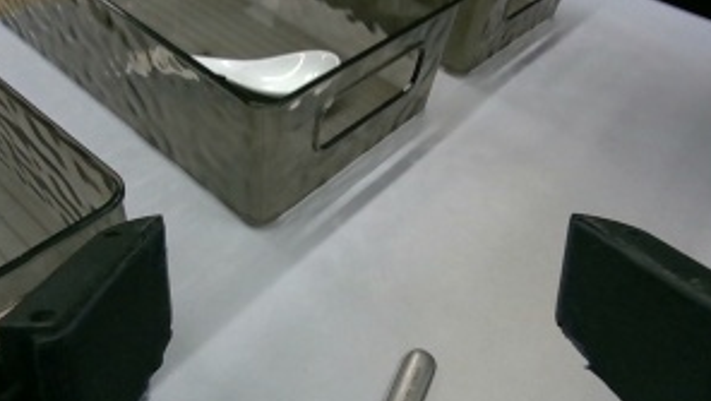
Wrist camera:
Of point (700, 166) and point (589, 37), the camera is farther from point (589, 37).
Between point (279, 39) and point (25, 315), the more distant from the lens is point (279, 39).
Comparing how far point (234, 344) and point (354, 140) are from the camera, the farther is point (354, 140).
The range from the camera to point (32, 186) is 23 cm.
